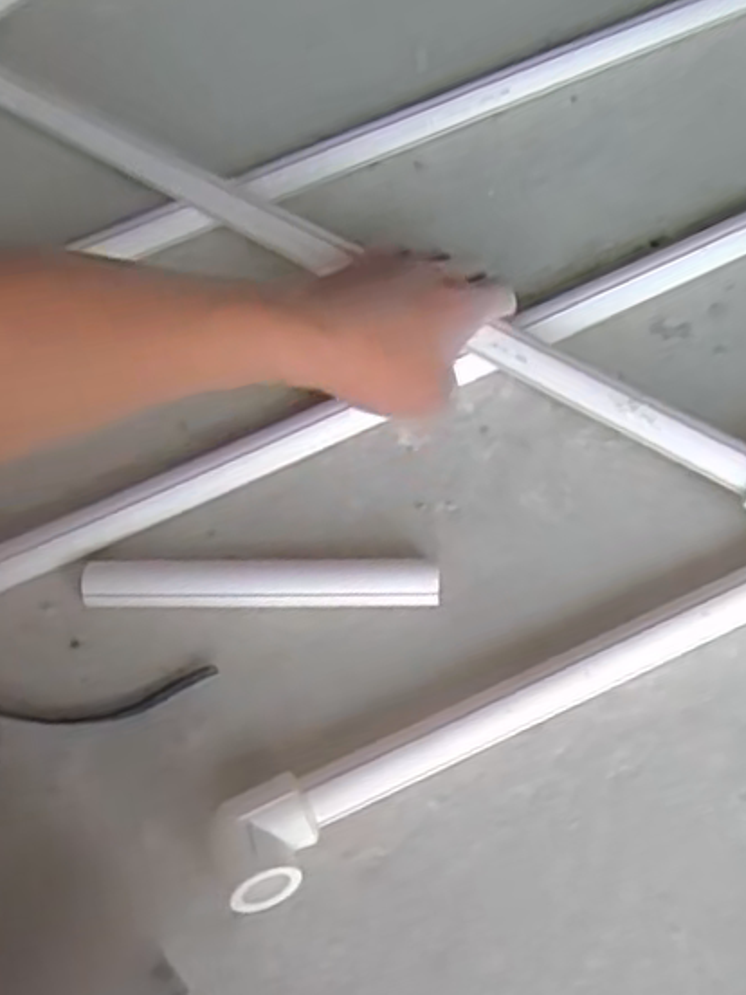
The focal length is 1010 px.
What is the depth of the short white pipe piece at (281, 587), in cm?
55.9
